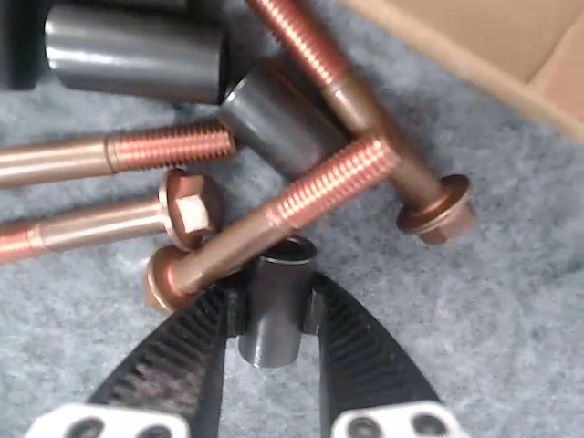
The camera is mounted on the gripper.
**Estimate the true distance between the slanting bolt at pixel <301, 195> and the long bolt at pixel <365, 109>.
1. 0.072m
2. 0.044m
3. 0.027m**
3

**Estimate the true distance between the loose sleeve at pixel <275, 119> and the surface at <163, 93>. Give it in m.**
0.027m.

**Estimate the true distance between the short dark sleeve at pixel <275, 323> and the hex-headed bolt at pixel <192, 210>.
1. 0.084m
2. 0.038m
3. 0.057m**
2

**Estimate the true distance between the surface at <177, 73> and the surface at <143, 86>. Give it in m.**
0.009m.

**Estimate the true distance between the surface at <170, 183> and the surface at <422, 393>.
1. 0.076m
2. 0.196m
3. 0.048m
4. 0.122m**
1

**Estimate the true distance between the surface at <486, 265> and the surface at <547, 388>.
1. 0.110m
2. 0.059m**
2

